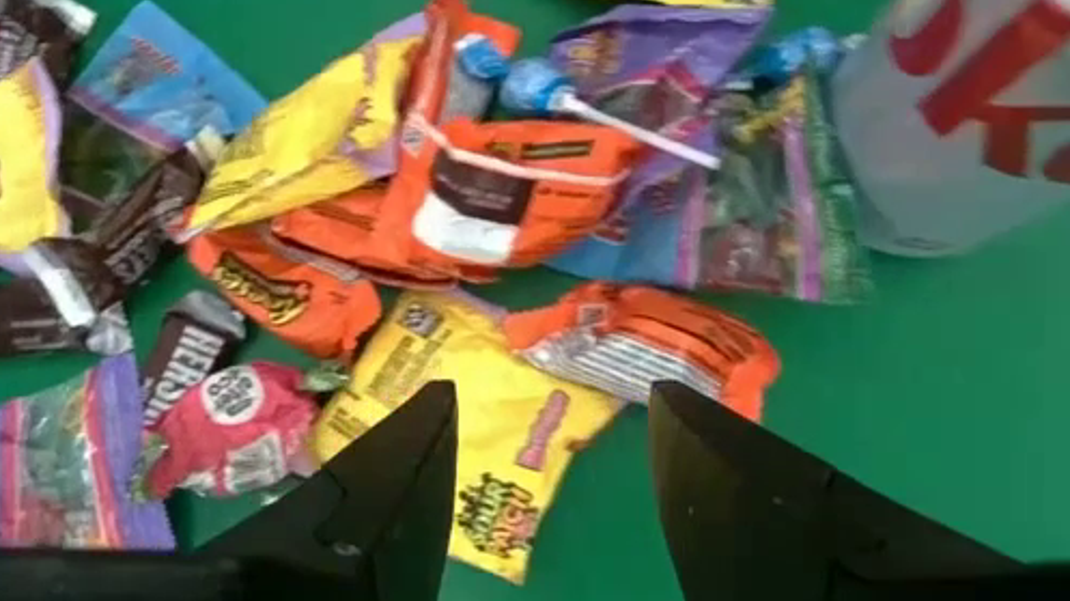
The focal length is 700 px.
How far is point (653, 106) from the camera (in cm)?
20.6
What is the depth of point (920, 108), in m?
0.153
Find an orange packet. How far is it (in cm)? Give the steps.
Position in the image: (618, 339)
Opposite edges: (532, 311), (771, 383)
Size in pixels = sqrt((771 - 532)^2 + (383 - 311)^2) = 250 px
Actual size ≈ 7.2 cm
Depth = focal length * actual size / size in pixels = 700 * 7.2 / 250 = 20.2 cm
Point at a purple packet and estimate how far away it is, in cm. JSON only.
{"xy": [11, 479], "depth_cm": 22.2}
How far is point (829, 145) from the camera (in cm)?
19.3
